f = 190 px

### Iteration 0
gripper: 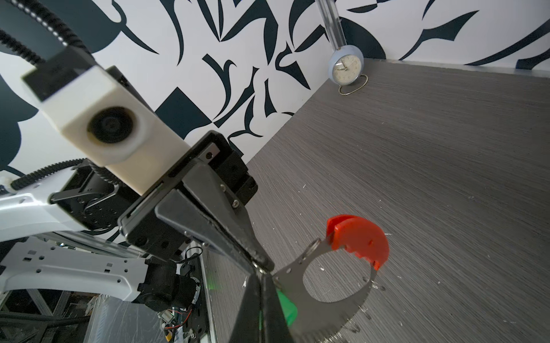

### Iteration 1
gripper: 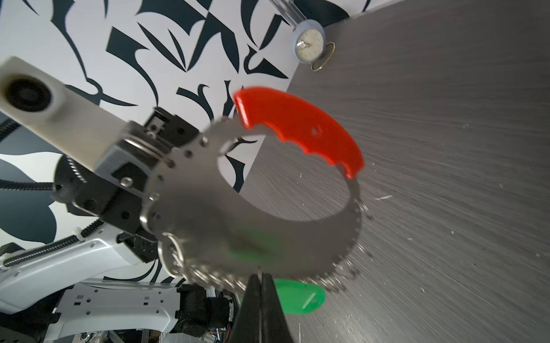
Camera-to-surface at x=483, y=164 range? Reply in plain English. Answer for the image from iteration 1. Maybe 8.4 inches.
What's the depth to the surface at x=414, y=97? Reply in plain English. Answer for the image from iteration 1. I'd estimate 11.7 inches.
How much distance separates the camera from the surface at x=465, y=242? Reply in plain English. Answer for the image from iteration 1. The depth is 8.1 inches.
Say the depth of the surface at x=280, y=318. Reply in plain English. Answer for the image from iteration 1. 2.6 inches or so.
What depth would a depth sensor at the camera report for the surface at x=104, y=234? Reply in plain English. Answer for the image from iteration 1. 10.2 inches.
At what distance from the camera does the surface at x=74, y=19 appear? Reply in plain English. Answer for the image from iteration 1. 17.1 inches from the camera.
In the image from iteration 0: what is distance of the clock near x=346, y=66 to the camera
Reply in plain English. Around 19.5 inches.
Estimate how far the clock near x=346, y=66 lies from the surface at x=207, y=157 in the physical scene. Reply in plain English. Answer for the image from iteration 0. Roughly 19.3 inches.
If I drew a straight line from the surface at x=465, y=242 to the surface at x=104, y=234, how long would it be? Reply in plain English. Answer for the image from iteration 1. Around 17.2 inches.
